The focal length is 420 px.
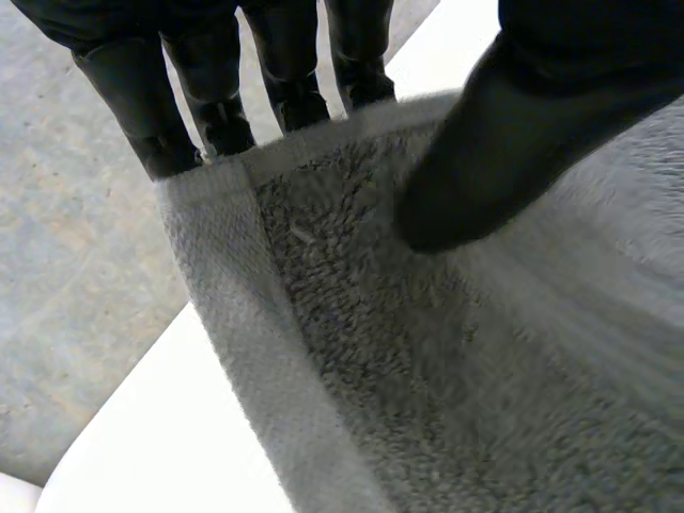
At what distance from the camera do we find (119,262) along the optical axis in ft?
1.624

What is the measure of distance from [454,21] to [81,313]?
21.70 inches

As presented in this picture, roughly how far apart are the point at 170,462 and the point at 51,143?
37.1cm

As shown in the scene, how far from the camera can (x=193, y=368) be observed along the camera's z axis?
0.361 metres

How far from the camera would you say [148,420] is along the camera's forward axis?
0.359 m

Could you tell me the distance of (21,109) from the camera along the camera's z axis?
0.434 m

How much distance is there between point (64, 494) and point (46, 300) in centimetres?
20.4

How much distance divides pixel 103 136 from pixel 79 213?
9.1 cm

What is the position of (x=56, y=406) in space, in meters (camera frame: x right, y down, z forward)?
(-0.339, 0.173, 0.491)

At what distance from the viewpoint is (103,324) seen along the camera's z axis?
0.498 metres

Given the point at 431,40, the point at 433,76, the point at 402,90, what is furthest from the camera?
the point at 431,40

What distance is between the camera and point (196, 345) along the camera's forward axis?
1.297ft

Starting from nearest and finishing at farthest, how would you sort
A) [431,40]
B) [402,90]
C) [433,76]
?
[433,76] < [402,90] < [431,40]

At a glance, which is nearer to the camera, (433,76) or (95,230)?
(433,76)

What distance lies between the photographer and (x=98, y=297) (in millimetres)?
492

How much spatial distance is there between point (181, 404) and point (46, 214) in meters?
0.289

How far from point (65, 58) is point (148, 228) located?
7.73 inches

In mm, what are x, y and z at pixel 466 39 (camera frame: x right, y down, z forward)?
(120, -215, 405)

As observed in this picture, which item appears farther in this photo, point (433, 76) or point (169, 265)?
point (169, 265)

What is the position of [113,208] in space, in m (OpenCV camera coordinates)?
(-0.266, -0.060, 0.484)

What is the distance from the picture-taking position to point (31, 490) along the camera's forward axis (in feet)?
1.530

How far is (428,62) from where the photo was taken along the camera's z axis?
1.472ft

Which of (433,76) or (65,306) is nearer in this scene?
(433,76)
